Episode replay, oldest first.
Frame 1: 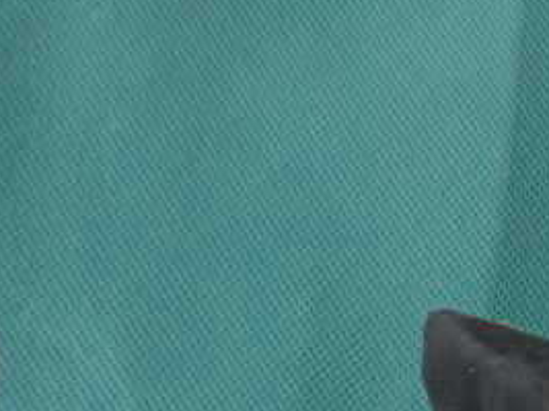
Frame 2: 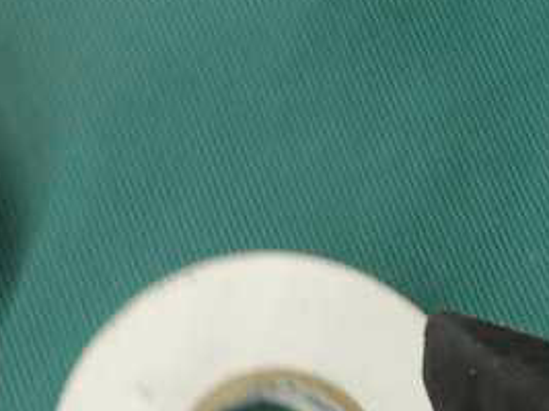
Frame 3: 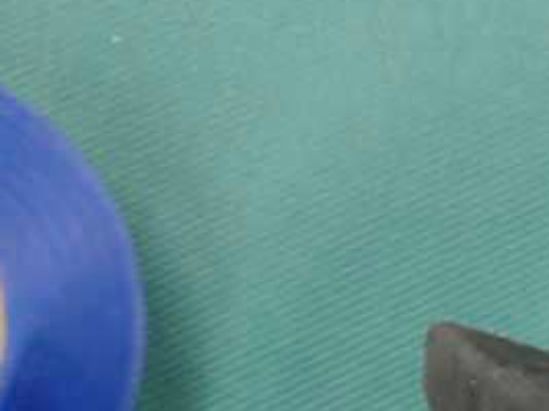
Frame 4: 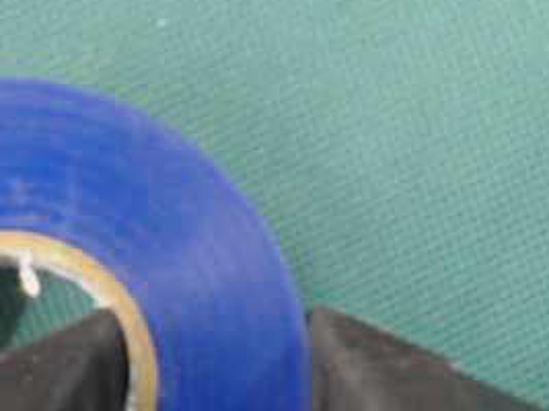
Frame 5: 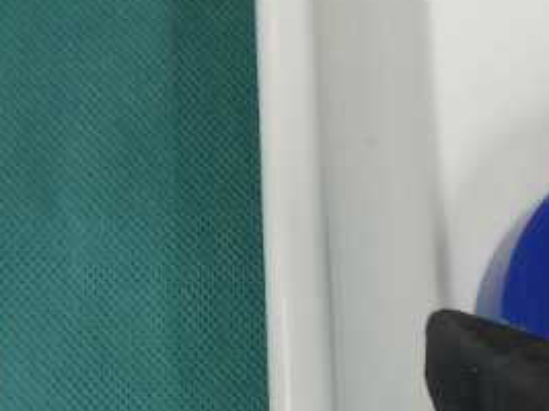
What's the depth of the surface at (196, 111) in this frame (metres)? 0.260
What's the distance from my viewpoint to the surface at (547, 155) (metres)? 0.264
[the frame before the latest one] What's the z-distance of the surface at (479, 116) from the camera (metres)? 0.186
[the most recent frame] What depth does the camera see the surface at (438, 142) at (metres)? 0.262
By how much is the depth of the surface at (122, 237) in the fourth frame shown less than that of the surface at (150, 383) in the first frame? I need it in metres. 0.102
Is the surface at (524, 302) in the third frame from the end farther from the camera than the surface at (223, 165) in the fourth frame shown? yep
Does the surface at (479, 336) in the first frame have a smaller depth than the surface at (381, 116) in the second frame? yep
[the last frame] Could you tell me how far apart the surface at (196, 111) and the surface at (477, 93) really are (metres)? 0.055
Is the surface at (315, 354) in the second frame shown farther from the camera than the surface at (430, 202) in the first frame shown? nope
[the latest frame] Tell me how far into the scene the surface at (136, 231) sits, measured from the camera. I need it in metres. 0.251
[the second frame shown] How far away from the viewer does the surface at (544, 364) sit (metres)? 0.126
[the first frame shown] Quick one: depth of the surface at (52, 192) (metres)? 0.255
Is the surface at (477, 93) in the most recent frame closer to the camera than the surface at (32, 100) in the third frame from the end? nope
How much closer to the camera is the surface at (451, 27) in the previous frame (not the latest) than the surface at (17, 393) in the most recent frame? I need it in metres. 0.053
